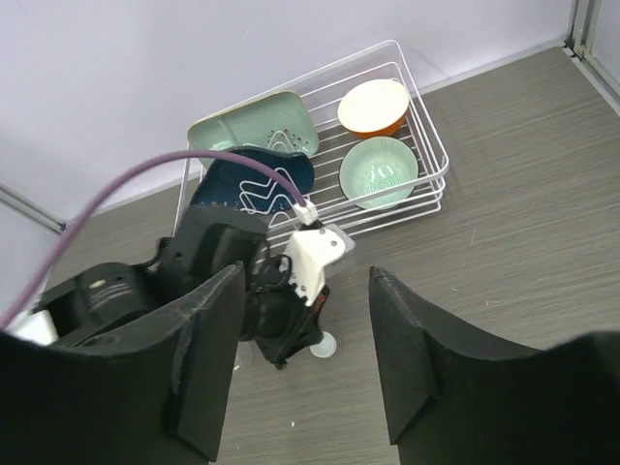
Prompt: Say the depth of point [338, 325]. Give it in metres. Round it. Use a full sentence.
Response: The distance between the lens and point [338, 325] is 0.52 metres.

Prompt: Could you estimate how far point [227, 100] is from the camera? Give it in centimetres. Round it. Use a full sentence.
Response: Along the camera's viewing axis, point [227, 100] is 71 centimetres out.

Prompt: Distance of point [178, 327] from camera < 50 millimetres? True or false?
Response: false

